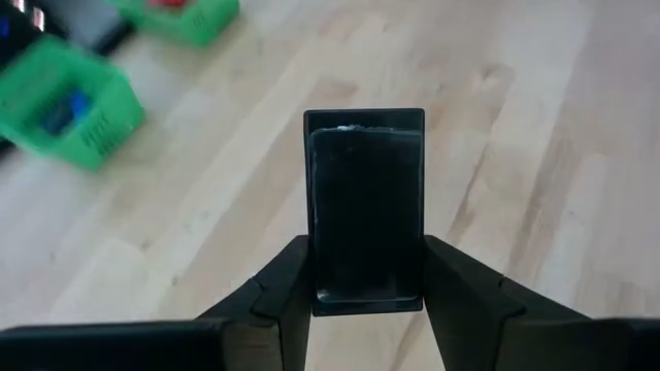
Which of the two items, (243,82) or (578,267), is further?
(243,82)

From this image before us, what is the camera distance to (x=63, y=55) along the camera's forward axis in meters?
0.388

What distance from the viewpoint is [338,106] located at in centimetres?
34.1

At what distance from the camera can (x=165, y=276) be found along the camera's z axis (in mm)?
277

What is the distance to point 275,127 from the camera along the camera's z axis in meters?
0.343

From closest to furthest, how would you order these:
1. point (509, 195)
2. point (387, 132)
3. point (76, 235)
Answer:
point (387, 132) < point (509, 195) < point (76, 235)

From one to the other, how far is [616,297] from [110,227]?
1.339 ft

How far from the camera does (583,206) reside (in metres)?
0.254

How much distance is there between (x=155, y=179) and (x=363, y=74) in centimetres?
24.1

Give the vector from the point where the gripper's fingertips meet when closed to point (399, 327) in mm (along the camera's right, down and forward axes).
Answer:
(36, 76, 120)

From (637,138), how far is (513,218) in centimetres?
12.9

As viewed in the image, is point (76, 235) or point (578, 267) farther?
point (76, 235)

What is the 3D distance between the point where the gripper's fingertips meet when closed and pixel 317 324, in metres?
0.153

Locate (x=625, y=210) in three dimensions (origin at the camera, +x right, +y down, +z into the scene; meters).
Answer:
(0.220, 0.017, 0.248)

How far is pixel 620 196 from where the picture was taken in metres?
0.253

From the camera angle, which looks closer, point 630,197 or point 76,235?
point 630,197

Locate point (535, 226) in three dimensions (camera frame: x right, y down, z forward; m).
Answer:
(0.155, 0.029, 0.254)

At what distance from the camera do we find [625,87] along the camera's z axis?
0.296 meters

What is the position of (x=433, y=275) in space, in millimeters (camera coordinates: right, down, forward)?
(27, 23, 88)

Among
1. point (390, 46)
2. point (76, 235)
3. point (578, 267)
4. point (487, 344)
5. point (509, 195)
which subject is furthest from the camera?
point (390, 46)

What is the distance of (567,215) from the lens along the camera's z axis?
0.254 meters

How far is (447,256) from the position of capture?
0.087 metres

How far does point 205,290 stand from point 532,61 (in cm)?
36.8

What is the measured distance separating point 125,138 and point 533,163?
0.412 metres

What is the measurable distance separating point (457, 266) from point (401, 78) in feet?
0.974

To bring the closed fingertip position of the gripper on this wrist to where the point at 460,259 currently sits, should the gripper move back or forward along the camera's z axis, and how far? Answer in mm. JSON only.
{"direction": "back", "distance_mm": 24}

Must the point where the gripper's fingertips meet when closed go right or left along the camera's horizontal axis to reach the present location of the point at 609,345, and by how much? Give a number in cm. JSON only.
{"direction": "right", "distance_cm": 2.2}
